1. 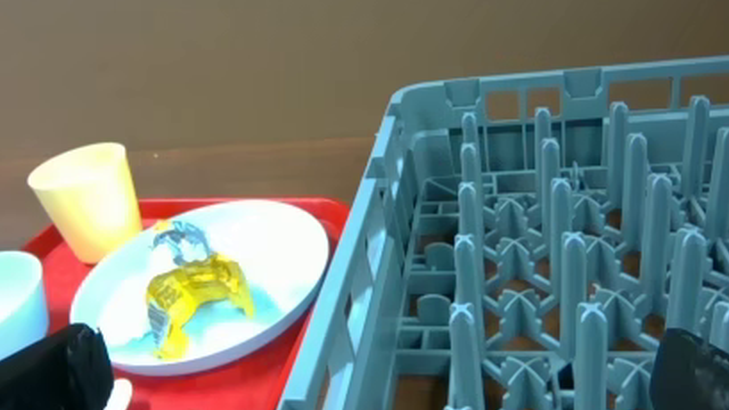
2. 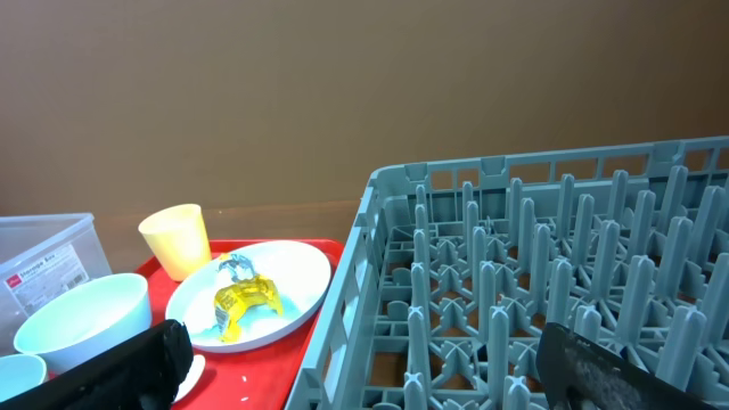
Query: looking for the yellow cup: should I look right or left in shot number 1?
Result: Left
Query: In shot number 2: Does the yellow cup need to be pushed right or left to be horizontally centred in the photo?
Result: Right
